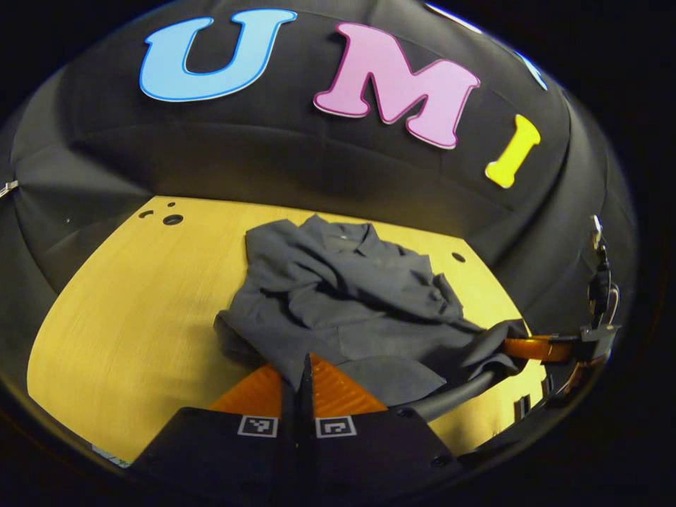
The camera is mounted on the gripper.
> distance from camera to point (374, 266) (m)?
approximately 0.449 m
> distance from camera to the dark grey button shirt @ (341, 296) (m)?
approximately 0.377 m
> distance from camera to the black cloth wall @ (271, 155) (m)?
approximately 0.453 m
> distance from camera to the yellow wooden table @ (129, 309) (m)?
approximately 0.232 m
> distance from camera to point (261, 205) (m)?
approximately 0.591 m
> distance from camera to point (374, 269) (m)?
approximately 0.413 m
